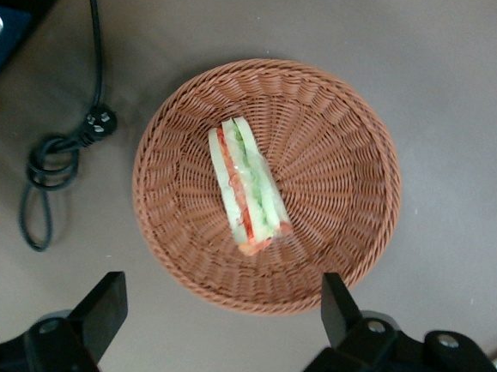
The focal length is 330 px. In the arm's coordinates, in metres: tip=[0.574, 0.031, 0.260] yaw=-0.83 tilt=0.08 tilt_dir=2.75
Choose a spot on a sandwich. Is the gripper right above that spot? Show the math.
Sandwich: at (247, 189)
Where the gripper would land: (249, 192)
Gap right in the picture ~ -0.002 m
Gap up in the picture ~ 0.002 m
Picture right, in the arm's axes = (cos(yaw), sin(yaw)) = (cos(-0.83), sin(-0.83)) = (0.675, -0.738)
Picture up, in the arm's axes = (-sin(yaw), cos(yaw)) = (0.738, 0.675)
Move = gap right * picture right + gap up * picture up = -0.002 * (0.675, -0.738) + 0.002 * (0.738, 0.675) = (0.000, 0.003) m
Target = tip + move = (0.574, 0.031) + (0.000, 0.003) = (0.574, 0.034) m
Distance to move = sqrt(0.000**2 + 0.003**2) = 0.003 m
Lined up (within 0.02 m)? 0.003 < 0.02, so yes
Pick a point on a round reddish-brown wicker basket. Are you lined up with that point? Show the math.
Round reddish-brown wicker basket: at (335, 131)
Where the gripper would land: (249, 192)
Gap right in the picture ~ 0.095 m
Gap up in the picture ~ 0.050 m
Picture right, in the arm's axes = (cos(yaw), sin(yaw)) = (cos(-0.83), sin(-0.83)) = (0.675, -0.738)
Picture up, in the arm's axes = (-sin(yaw), cos(yaw)) = (0.738, 0.675)
Move = gap right * picture right + gap up * picture up = 0.095 * (0.675, -0.738) + 0.050 * (0.738, 0.675) = (0.101, -0.036) m
Target = tip + move = (0.574, 0.031) + (0.101, -0.036) = (0.675, -0.005) m
Distance to move = sqrt(0.101**2 + (-0.036)**2) = 0.107 m
Lined up (within 0.02 m)? 0.107 >= 0.02, so no
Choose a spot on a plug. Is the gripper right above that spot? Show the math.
Plug: at (100, 122)
Where the gripper would land: (249, 192)
Gap right in the picture ~ -0.180 m
Gap up in the picture ~ 0.064 m
Picture right, in the arm's axes = (cos(yaw), sin(yaw)) = (cos(-0.83), sin(-0.83)) = (0.675, -0.738)
Picture up, in the arm's axes = (-sin(yaw), cos(yaw)) = (0.738, 0.675)
Move = gap right * picture right + gap up * picture up = -0.180 * (0.675, -0.738) + 0.064 * (0.738, 0.675) = (-0.074, 0.176) m
Target = tip + move = (0.574, 0.031) + (-0.074, 0.176) = (0.500, 0.207) m
Distance to move = sqrt((-0.074)**2 + 0.176**2) = 0.191 m
Lined up (within 0.02 m)? 0.191 >= 0.02, so no
